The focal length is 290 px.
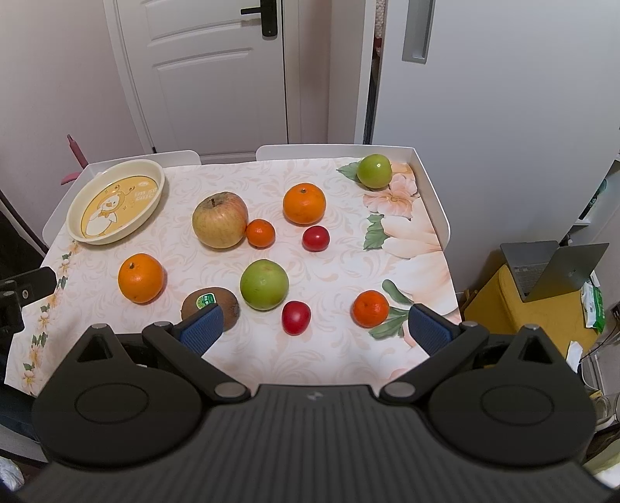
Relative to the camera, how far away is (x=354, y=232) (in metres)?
0.38

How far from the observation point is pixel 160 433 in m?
0.04

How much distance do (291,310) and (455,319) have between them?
186 millimetres

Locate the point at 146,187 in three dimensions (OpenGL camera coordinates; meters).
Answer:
(-0.291, 0.088, -0.439)

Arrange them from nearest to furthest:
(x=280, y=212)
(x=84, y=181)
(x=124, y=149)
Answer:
(x=280, y=212)
(x=84, y=181)
(x=124, y=149)

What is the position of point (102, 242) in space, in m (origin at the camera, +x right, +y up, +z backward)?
(-0.307, -0.006, -0.341)

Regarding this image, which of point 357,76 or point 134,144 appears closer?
point 357,76

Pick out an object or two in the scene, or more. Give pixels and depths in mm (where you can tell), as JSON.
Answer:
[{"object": "small tangerine", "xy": [370, 307], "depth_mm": 280}, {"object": "green sticker", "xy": [208, 300]}, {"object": "smaller green apple", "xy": [374, 170], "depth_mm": 410}, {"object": "red cherry tomato", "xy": [296, 317], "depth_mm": 279}, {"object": "larger green apple", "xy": [264, 284], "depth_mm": 283}]

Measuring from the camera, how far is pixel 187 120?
126.3 cm

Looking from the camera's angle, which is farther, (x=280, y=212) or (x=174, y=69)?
(x=174, y=69)

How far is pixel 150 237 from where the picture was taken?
0.38 m

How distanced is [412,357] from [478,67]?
49.6 centimetres

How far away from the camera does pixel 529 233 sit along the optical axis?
76.5 cm

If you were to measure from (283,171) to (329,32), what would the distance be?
892 mm

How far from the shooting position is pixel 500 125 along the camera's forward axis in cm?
48.6

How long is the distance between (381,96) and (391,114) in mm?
41

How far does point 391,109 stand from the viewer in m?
0.48

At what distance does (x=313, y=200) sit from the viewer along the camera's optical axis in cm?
36.9
